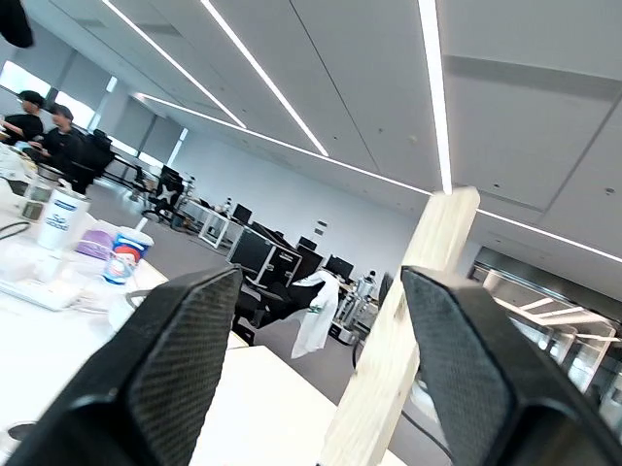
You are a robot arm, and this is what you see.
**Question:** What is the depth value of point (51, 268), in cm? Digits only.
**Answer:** 62

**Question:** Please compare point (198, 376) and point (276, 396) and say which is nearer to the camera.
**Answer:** point (198, 376)

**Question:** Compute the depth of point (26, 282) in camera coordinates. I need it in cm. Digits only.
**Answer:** 59

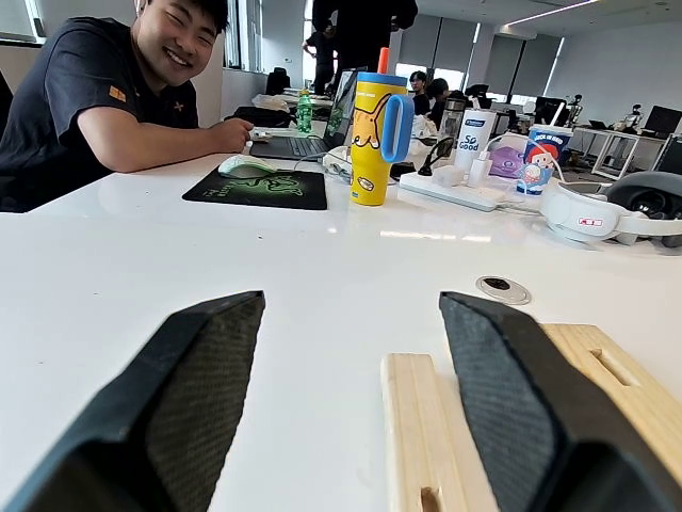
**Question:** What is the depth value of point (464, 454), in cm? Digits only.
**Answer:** 17

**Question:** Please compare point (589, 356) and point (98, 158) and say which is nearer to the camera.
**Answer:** point (589, 356)

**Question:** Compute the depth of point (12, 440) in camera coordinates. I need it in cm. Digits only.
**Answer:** 17

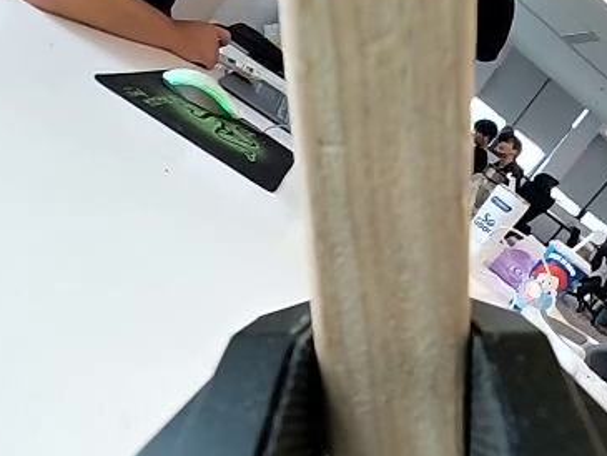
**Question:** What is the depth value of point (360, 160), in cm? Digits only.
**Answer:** 7

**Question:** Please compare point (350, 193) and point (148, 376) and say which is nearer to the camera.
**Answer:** point (350, 193)

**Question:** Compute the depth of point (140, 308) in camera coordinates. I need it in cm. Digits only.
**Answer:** 33

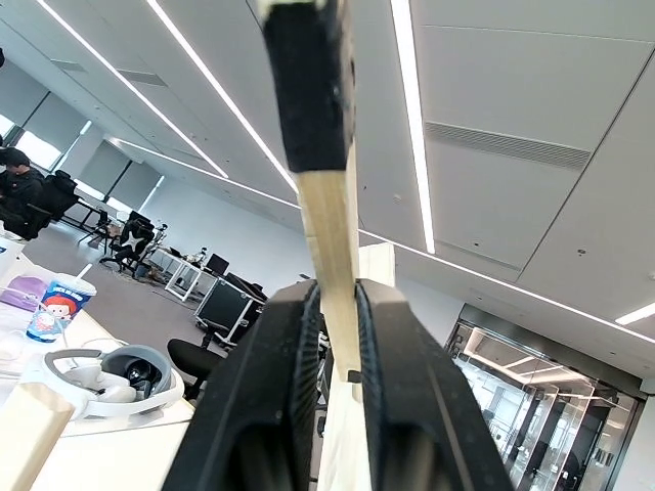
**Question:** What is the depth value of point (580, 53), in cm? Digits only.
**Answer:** 150

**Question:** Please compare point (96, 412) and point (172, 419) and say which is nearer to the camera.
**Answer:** point (96, 412)

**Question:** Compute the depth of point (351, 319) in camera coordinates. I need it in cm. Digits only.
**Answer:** 11

